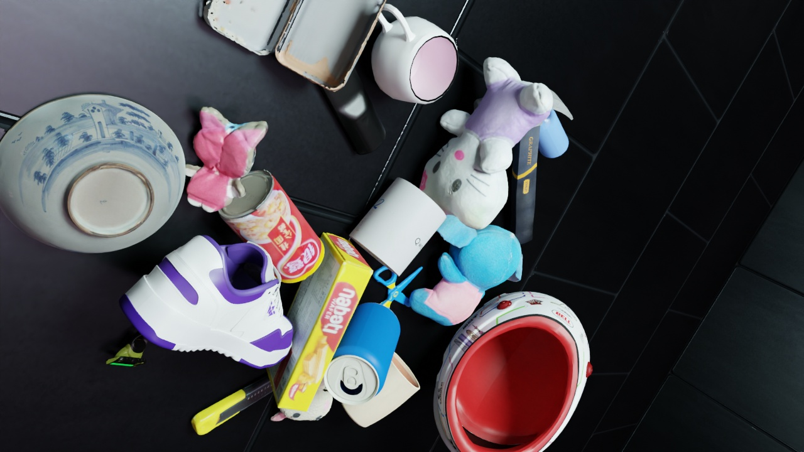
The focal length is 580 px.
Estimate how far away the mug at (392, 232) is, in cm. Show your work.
Endpoints: (424, 192), (372, 256)
True size ≈ 10.8 cm
Size in the image = √((424 - 372)² + (256 - 192)²) = 82 px
Depth = focal length × true size / size in the image = 580 × 10.8 / 82 = 76.4 cm
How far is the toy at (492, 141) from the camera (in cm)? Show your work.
Endpoints: (517, 72), (443, 211)
True size ≈ 20.3 cm
Size in the image = √((517 - 443)² + (211 - 72)²) = 157 px
Depth = focal length × true size / size in the image = 580 × 20.3 / 157 = 75.0 cm
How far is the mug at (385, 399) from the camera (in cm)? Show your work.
Endpoints: (354, 421), (409, 368)
True size ≈ 11.7 cm
Size in the image = √((409 - 354)² + (421 - 368)²) = 76 px
Depth = focal length × true size / size in the image = 580 × 11.7 / 76 = 89.3 cm
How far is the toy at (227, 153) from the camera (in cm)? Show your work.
Endpoints: (232, 123), (209, 212)
True size ≈ 9.0 cm
Size in the image = √((232 - 209)² + (212 - 123)²) = 92 px
Depth = focal length × true size / size in the image = 580 × 9.0 / 92 = 56.7 cm
